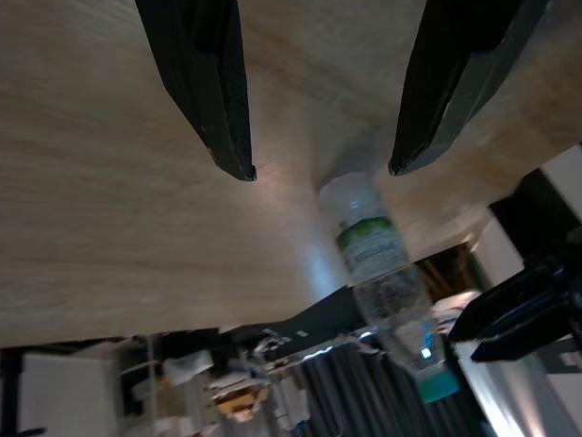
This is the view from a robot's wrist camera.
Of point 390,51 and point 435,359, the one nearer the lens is point 390,51.
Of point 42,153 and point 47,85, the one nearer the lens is point 47,85.
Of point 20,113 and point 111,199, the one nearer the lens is point 20,113.
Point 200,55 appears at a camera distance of 6.6 cm.
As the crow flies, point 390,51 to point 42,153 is 22.3 cm.
